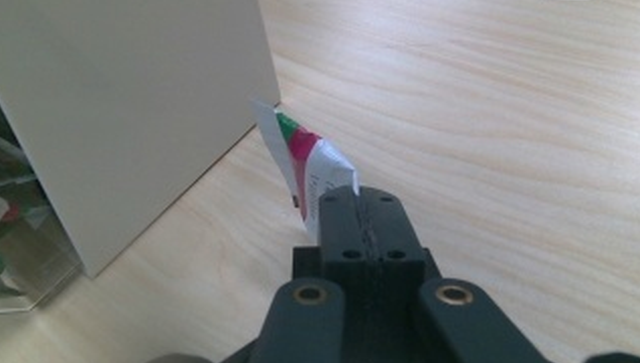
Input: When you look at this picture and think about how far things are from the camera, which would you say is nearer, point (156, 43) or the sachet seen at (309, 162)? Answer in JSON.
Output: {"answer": "sachet seen at (309, 162)"}
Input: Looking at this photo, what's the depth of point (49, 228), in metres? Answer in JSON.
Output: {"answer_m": 0.166}
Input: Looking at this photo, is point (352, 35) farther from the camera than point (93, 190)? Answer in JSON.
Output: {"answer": true}
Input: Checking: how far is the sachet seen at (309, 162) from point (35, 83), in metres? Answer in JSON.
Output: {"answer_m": 0.086}
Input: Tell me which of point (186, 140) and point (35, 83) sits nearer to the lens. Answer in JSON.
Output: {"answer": "point (35, 83)"}
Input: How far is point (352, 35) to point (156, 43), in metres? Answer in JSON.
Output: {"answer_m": 0.135}
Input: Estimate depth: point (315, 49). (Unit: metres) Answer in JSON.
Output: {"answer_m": 0.260}
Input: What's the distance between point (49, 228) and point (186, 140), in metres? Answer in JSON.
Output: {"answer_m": 0.063}
